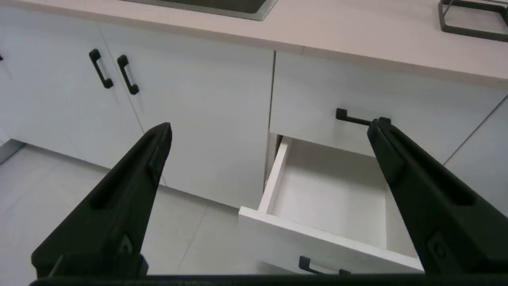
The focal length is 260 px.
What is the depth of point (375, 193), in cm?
72.2
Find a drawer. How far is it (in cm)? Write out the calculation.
Position in the image: (436, 108)
Edge pixels: (273, 94), (474, 129)
Span in the image = sqrt((474 - 273)**2 + (129 - 94)**2) = 204 px
True span ~ 37.5 cm
Depth = focal length * true span / span in the image = 260 * 37.5 / 204 = 47.8 cm
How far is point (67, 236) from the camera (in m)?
0.07
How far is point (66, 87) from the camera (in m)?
0.75
